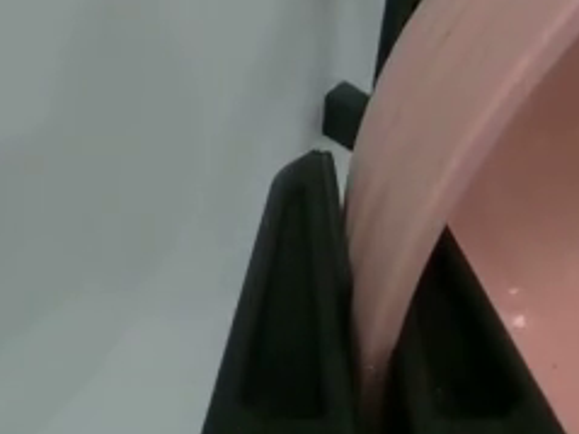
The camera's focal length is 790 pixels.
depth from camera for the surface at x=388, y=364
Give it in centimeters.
~9 centimeters
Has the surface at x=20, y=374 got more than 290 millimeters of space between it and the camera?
no
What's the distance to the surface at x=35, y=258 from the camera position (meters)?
~0.19 meters
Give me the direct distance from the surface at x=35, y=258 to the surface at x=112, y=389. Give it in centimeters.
~7 centimeters
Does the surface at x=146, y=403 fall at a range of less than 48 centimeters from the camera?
yes
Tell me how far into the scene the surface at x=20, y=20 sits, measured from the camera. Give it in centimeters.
~15 centimeters
